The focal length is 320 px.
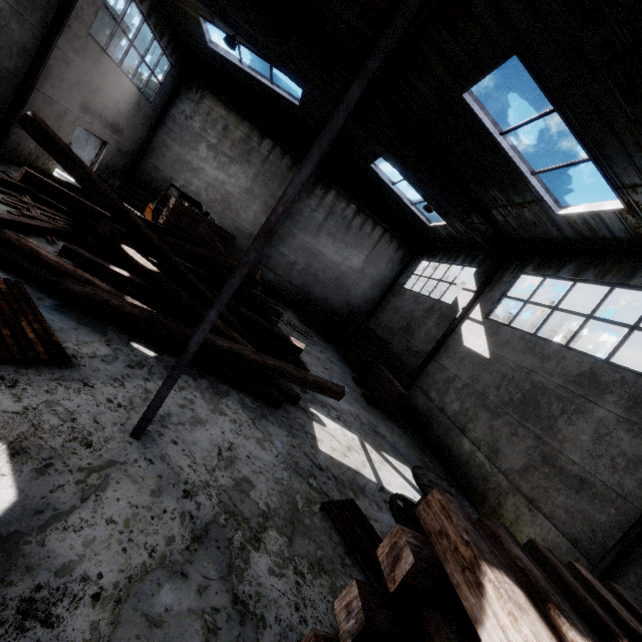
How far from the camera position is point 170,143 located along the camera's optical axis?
17.0 metres

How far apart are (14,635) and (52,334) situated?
3385mm

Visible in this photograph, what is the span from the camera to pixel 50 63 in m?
9.56

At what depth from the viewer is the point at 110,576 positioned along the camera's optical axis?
2.43m

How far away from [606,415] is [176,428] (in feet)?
28.2

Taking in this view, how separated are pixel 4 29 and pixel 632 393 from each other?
55.5 feet

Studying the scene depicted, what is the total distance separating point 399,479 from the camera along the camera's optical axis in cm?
712

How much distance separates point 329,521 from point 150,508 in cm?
246

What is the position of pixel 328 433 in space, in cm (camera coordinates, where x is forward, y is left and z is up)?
(699, -16, -246)

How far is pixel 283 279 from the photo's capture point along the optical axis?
1961 cm

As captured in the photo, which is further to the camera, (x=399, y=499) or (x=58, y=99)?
(x=58, y=99)

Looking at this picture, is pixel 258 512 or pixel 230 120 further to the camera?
pixel 230 120

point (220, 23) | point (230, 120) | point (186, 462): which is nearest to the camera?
point (186, 462)

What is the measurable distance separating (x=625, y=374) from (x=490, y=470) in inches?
152

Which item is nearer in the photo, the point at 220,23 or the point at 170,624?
the point at 170,624

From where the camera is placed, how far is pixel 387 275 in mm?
20516

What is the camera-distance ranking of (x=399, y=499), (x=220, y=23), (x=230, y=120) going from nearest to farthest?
(x=399, y=499), (x=220, y=23), (x=230, y=120)

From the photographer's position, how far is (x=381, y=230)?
19766mm

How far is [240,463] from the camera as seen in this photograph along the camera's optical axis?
4.41m

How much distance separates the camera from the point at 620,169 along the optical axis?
6859mm

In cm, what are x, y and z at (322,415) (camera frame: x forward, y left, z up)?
(768, -4, -227)

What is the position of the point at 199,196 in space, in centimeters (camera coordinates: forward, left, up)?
(1783, 677, 694)

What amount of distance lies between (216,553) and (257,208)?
58.5 ft
